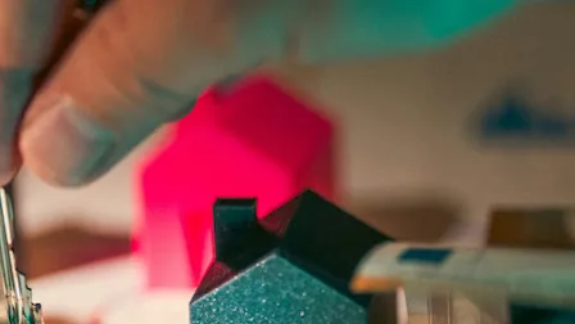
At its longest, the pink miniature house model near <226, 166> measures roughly 5.5 cm.
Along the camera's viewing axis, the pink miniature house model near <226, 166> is 42.9 cm out.
